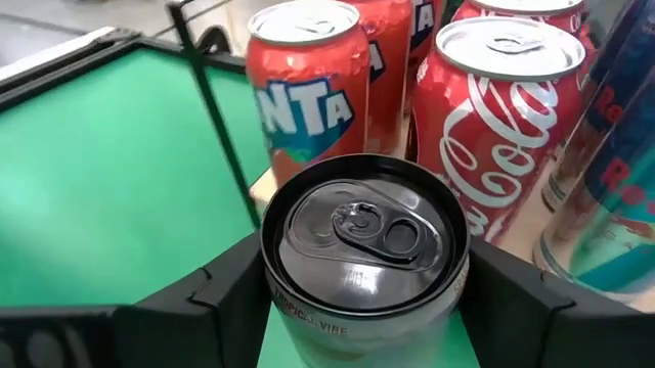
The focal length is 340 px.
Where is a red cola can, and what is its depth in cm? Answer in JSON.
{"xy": [496, 97], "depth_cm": 11.8}
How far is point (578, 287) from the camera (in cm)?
6.7
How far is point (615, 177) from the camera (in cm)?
13.6
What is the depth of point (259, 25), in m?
0.16
